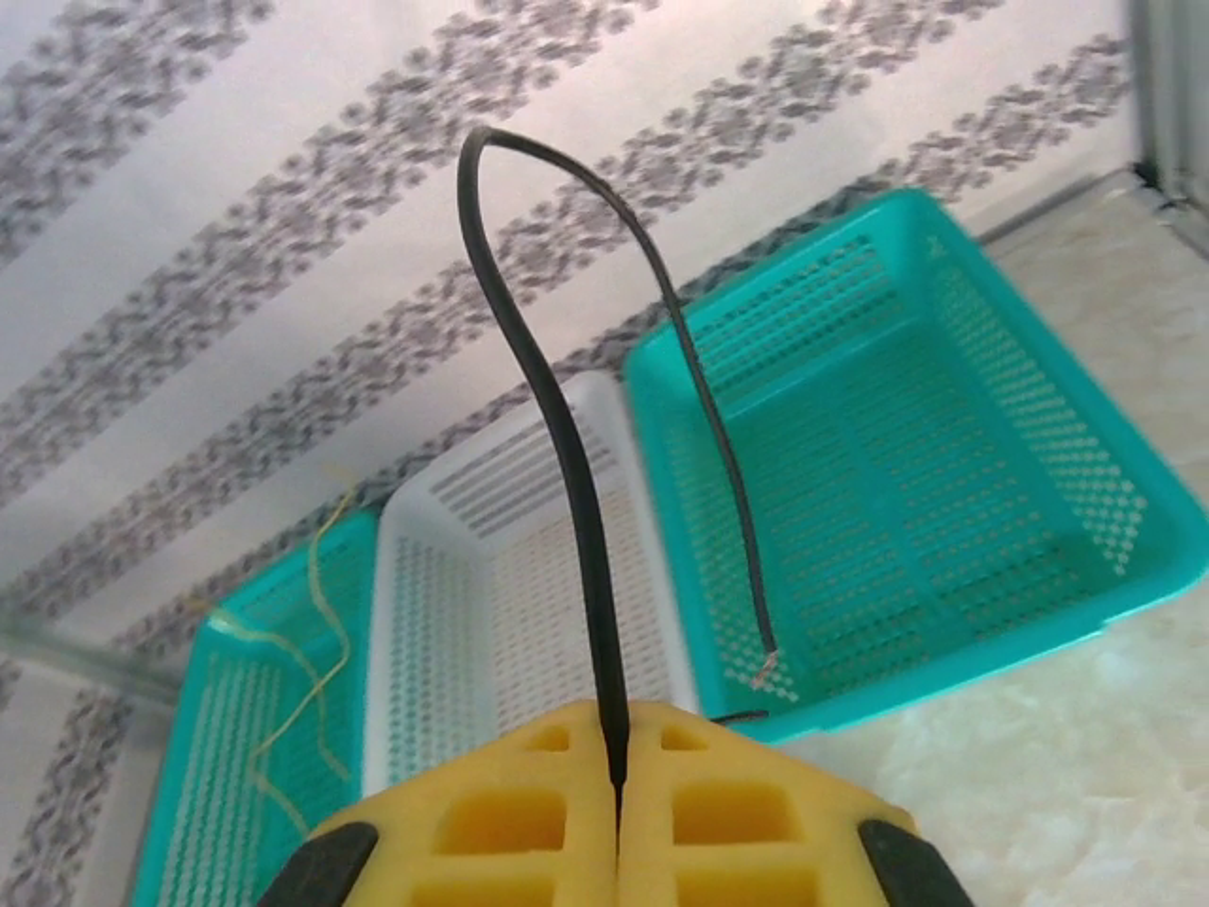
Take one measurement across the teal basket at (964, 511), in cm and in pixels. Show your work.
Actual span ≈ 25.8 cm
Opposite edges: (672, 566), (1081, 370)
Span in the image = √((1081 - 672)² + (566 - 370)²) = 454 px
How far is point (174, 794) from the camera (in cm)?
66.8
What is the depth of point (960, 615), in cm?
46.5
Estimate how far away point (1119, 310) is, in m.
0.514
